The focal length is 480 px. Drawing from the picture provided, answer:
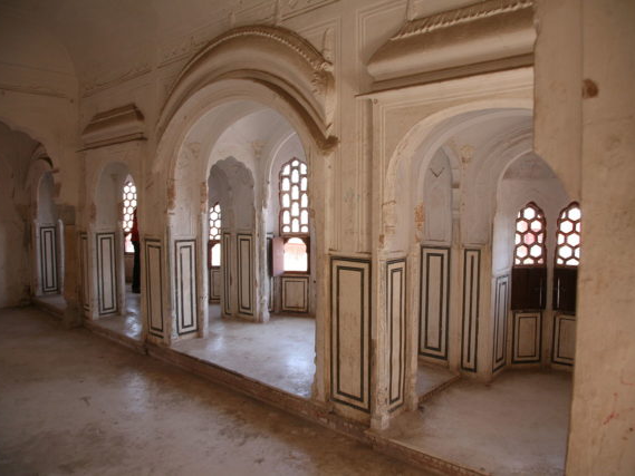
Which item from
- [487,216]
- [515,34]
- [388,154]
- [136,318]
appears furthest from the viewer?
[136,318]

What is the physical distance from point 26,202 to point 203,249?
5.28 metres

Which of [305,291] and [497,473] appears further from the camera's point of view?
[305,291]

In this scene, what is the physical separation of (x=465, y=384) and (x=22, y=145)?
932 cm

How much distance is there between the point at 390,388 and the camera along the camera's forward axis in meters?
4.20

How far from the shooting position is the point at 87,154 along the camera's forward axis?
7.77 metres

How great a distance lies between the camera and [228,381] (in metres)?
5.48

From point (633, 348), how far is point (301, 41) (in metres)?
3.96

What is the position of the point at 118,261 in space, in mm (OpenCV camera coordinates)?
(-3458, 408, 8398)

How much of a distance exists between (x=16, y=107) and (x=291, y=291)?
5.18 m

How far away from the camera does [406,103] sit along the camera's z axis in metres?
3.76

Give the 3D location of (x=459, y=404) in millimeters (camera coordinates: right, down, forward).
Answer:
(1394, 1634, 4686)

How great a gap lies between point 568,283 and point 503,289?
0.81 metres

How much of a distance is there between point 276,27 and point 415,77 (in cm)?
178

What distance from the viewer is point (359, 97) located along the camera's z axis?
392 cm

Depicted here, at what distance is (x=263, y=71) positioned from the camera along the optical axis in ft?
15.8

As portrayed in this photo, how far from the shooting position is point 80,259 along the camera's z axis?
8.27 meters

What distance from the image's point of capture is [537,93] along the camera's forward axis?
1.31 metres

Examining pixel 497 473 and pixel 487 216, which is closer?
pixel 497 473

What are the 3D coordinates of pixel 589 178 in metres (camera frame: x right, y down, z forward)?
(0.70, -0.15, 1.22)

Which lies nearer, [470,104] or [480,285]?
[470,104]

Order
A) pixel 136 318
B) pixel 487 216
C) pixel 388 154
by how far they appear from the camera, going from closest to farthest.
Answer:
pixel 388 154, pixel 487 216, pixel 136 318

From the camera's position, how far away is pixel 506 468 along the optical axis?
11.6 ft
